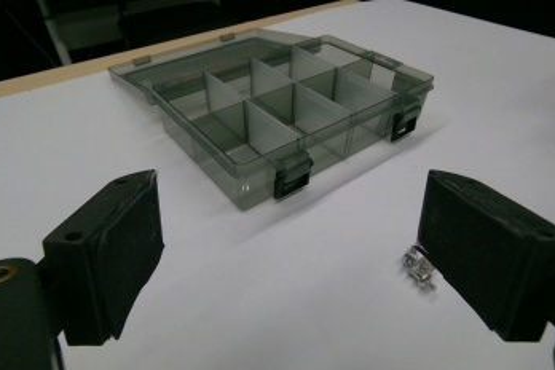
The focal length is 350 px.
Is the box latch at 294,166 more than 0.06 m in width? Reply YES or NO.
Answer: NO.
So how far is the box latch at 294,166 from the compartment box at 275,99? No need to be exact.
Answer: 0.08 m.
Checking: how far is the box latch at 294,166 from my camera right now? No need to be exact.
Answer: 0.22 m.
